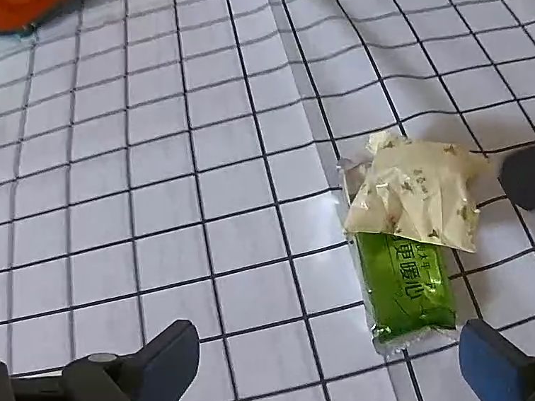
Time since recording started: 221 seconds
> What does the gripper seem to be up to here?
It seems to be picking up or sorting small packets on a checked cloth.
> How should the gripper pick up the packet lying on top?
Pinch it gently by its sides and lift slowly, so the thin wrapper doesn't tear or drag the one beneath.
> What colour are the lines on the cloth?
Black or dark grey
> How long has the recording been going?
The recording has been going for 221 seconds.
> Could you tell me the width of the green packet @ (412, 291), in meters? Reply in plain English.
That'd be about 0.048 m.
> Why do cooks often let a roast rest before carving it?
Resting helps the meat hold on to its juices when it is cut.
